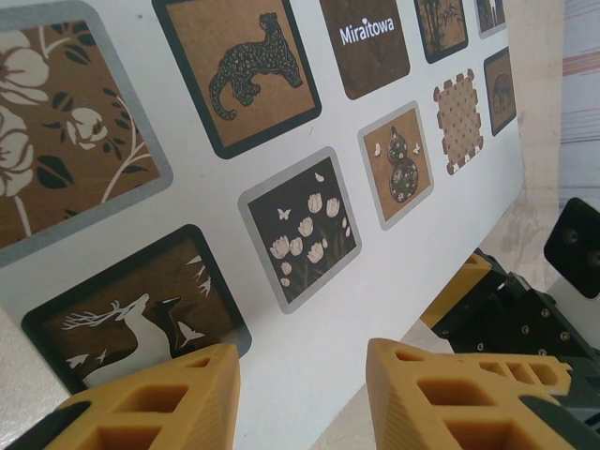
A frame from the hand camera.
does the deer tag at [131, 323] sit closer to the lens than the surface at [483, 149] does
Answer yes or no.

yes

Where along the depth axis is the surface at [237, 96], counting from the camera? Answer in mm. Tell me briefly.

The surface at [237, 96] sits 91 mm from the camera.

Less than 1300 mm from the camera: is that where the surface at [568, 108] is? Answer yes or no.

yes

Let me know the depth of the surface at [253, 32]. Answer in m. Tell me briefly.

In camera coordinates, the surface at [253, 32] has a depth of 0.093 m.

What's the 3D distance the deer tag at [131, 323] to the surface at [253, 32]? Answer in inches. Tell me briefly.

The distance of the deer tag at [131, 323] from the surface at [253, 32] is about 3.0 in.

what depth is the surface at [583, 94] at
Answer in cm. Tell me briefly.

Seen from the camera, the surface at [583, 94] lies at a depth of 56.7 cm.

